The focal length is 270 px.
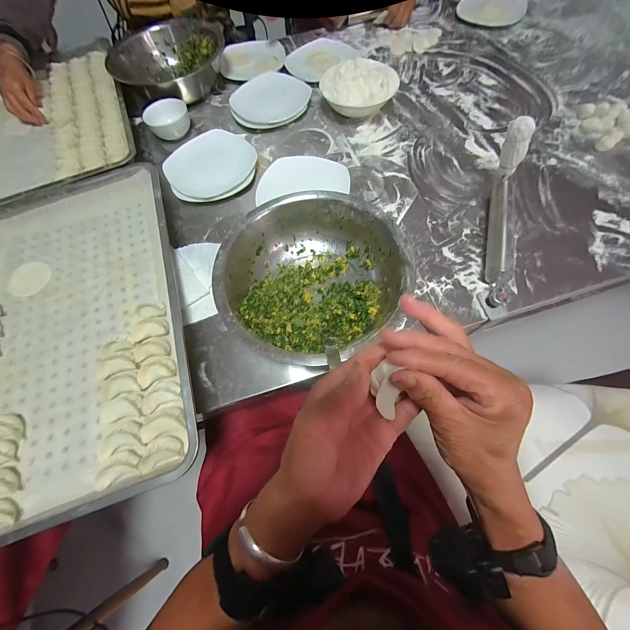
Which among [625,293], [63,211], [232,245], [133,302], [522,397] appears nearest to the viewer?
[522,397]

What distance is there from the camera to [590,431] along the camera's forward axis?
0.456m

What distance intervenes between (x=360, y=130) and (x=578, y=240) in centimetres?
49.0

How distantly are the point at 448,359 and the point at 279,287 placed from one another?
0.299 metres

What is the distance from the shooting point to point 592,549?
0.393 m

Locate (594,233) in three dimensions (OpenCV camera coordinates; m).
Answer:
(0.503, -0.147, 0.483)

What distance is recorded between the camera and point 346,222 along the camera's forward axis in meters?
0.462

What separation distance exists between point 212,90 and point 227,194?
383 millimetres

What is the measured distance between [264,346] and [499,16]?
1.167 meters

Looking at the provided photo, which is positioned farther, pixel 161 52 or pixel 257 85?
pixel 161 52

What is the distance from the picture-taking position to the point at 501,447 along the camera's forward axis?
0.179 meters

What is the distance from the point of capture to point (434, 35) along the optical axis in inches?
29.91

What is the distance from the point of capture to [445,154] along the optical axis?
0.579 m

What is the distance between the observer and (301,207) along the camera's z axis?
458 mm

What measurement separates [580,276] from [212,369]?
0.625m

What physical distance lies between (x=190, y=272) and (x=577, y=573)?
764 millimetres

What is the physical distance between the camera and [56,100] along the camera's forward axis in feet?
2.375

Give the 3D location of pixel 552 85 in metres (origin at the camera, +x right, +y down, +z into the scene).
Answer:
(0.585, -0.565, 0.661)

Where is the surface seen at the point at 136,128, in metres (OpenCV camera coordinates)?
(-0.458, -0.478, 0.688)

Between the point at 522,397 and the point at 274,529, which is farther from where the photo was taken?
the point at 274,529

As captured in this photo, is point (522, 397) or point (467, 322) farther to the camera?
point (467, 322)

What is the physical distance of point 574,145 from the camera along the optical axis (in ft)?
1.872

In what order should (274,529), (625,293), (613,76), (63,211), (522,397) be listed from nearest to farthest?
1. (522,397)
2. (274,529)
3. (63,211)
4. (613,76)
5. (625,293)
